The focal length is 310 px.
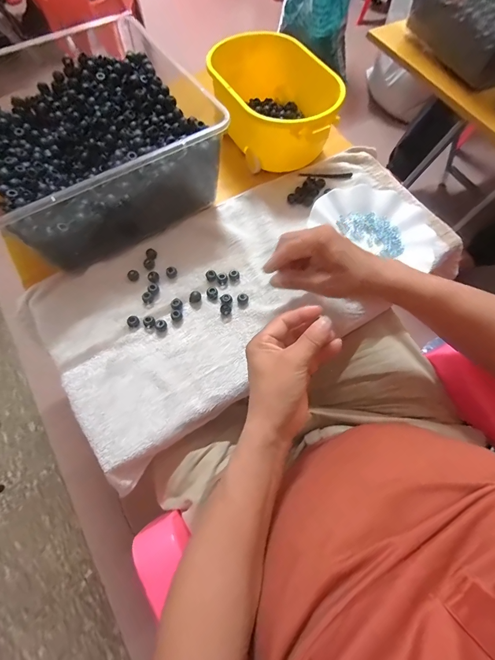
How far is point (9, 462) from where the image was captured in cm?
80.5

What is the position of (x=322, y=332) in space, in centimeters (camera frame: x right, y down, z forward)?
(7.4, 0.2, 31.4)

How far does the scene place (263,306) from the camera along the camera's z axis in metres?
0.44

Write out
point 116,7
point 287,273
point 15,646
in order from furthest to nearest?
point 116,7 > point 15,646 > point 287,273

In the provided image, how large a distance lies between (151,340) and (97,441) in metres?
0.14

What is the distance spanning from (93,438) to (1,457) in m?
0.66

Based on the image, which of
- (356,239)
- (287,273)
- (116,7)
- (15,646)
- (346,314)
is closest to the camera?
(287,273)

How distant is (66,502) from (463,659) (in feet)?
2.84

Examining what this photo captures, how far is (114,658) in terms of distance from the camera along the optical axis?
66.3 cm

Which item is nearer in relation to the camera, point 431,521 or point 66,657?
point 431,521

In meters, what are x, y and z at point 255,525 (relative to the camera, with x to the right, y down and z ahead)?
(0.007, 0.169, 0.272)

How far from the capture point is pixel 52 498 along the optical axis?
782mm

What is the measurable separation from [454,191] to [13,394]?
1.60 metres

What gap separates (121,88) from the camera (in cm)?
46.3

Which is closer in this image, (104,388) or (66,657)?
(104,388)

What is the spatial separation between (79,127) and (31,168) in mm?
98

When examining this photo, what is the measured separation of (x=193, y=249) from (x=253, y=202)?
0.430 ft

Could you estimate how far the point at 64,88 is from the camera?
476 millimetres

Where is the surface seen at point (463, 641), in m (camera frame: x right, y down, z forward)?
(0.124, 0.178, 0.180)

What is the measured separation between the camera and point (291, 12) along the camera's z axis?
1261 mm

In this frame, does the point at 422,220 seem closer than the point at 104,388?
No

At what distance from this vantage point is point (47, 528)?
0.75m

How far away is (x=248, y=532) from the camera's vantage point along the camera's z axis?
269 mm
